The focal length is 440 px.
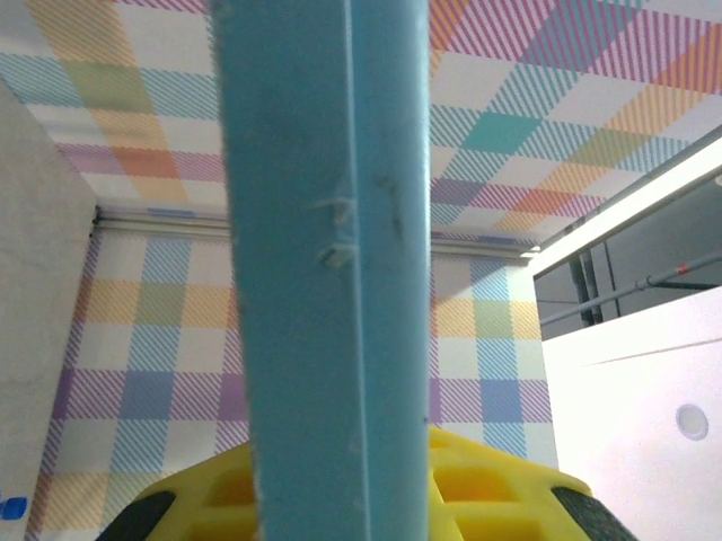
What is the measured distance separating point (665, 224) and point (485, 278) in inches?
96.79

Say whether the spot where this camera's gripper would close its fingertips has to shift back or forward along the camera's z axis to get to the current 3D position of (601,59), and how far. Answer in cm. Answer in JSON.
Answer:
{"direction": "forward", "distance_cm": 41.3}

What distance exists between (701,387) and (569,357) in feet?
2.781

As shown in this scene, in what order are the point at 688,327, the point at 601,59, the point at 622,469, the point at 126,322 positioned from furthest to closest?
the point at 622,469, the point at 688,327, the point at 126,322, the point at 601,59

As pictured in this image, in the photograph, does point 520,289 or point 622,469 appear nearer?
point 520,289

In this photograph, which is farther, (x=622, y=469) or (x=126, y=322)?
(x=622, y=469)

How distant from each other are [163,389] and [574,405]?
216.8 centimetres

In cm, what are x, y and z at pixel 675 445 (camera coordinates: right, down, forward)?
(121.8, 66.1, 166.5)

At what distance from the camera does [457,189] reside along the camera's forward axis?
2.597 feet

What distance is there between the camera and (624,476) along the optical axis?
1.872 metres

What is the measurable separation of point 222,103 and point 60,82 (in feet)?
2.121

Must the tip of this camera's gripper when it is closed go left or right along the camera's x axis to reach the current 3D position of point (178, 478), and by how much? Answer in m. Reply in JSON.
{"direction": "left", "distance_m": 0.027}

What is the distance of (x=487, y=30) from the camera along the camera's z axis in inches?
18.55

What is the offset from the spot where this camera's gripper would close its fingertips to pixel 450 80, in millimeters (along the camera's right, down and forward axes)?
(117, -270, 448)

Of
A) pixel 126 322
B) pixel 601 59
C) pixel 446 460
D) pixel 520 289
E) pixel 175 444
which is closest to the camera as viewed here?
pixel 446 460

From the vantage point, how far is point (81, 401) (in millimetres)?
797

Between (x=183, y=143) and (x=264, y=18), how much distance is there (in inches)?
27.22

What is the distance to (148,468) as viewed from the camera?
30.80 inches

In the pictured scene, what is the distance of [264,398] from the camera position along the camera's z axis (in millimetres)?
50

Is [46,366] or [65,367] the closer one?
[46,366]

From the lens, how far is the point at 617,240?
3.168 m

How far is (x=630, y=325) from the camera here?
2.047 m

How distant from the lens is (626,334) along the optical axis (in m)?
2.049

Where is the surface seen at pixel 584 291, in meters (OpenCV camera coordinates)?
(1.600, 0.135, 3.058)

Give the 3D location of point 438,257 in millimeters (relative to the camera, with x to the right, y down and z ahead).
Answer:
(191, -33, 1011)

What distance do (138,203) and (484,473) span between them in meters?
0.912

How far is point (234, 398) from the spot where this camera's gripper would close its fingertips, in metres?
0.815
